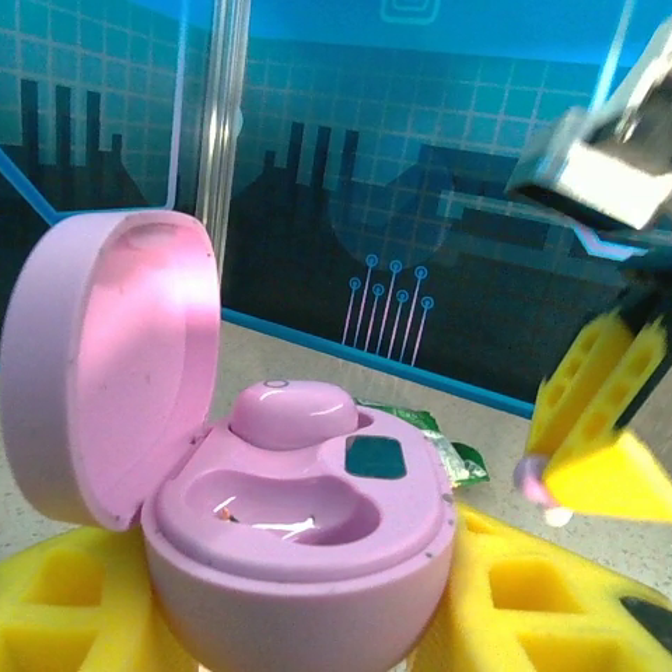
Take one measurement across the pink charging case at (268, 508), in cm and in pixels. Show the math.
Real span ≈ 5.7 cm
Edge pixels: (21, 274), (412, 645)
Span in pixels = √((412 − 21)² + (645 − 274)²) = 539 px
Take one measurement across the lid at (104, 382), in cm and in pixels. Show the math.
Real span ≈ 3.5 cm
Edge pixels: (88, 523), (125, 213)
Span in pixels = √((125 − 88)² + (523 − 213)²) = 312 px
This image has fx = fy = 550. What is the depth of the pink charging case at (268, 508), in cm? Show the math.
Depth = focal length × real span / span in pixels = 550 × 5.7 / 539 = 5.8 cm
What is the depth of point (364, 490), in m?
0.067
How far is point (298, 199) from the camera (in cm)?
81.5
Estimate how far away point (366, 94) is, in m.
0.733
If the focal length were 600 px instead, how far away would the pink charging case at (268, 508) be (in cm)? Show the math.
Depth = focal length × real span / span in pixels = 600 × 5.7 / 539 = 6.3 cm
